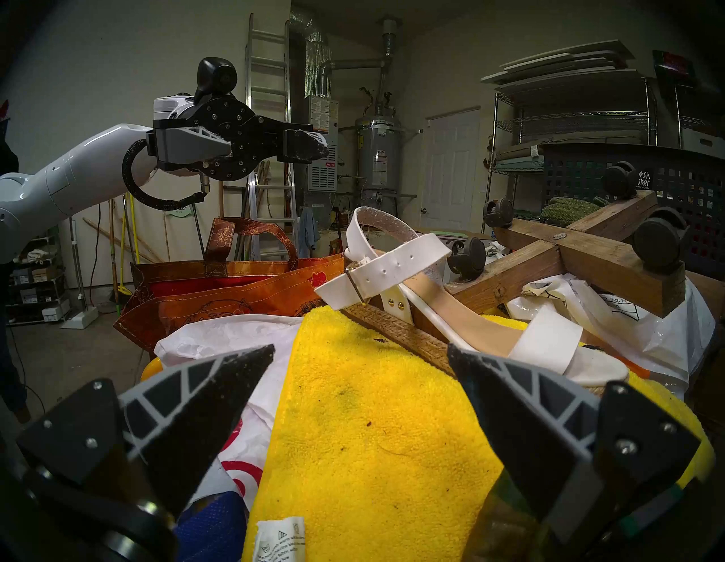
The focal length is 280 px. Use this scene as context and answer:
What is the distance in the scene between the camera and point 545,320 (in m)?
0.173

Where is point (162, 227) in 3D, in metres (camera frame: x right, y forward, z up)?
(-1.836, 2.396, 0.431)

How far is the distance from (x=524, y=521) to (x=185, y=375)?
130 millimetres

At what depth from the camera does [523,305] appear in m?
0.317

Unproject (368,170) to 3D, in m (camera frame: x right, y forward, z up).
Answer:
(0.118, 3.472, 1.327)

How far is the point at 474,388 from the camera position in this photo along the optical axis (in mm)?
91

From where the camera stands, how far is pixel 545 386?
6.9 cm

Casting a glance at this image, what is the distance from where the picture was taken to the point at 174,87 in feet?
7.007

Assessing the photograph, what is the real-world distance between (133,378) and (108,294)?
1.482 meters

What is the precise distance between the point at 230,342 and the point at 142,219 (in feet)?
9.319

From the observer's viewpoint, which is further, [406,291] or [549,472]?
[406,291]

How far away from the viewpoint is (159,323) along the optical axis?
0.909 feet

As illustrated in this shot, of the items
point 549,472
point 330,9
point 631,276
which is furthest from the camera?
point 330,9

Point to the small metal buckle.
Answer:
[350,266]

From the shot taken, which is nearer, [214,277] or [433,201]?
[214,277]

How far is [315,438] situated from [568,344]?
0.544 ft

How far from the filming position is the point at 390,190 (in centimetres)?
357.9

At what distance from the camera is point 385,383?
17.9cm
